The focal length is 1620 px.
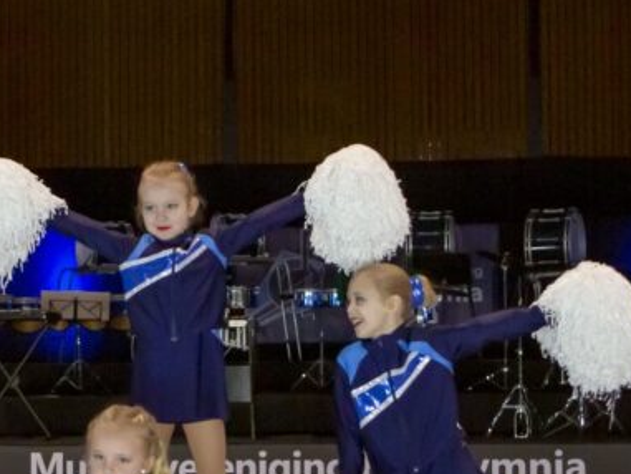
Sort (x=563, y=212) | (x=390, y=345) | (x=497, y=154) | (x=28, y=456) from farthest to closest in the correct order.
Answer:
(x=497, y=154)
(x=563, y=212)
(x=28, y=456)
(x=390, y=345)

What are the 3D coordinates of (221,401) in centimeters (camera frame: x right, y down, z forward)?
(-25, 45, 437)

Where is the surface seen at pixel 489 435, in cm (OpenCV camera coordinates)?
(110, 126, 1046)

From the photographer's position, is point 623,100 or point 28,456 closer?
point 28,456

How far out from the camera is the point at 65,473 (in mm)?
9020

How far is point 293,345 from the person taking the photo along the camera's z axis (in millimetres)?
12952

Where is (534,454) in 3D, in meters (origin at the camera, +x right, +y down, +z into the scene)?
(1.19, 1.20, 9.06)

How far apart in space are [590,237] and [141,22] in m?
4.80

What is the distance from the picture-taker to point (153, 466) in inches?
148

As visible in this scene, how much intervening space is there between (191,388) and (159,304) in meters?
0.24

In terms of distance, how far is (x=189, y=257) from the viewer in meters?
4.33

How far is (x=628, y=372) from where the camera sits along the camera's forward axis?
169 inches

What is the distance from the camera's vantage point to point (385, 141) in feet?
52.2

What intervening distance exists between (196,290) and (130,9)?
12096 mm

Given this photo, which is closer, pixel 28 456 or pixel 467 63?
pixel 28 456

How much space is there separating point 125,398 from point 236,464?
7.29 feet

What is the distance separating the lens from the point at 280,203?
14.8ft

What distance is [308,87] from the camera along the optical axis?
1600 centimetres

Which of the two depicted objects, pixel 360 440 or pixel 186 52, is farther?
pixel 186 52

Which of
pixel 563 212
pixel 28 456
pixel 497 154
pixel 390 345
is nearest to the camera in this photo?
pixel 390 345

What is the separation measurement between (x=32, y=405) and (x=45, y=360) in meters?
3.51

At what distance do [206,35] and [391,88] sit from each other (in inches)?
74.5

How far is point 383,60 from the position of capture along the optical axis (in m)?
16.0
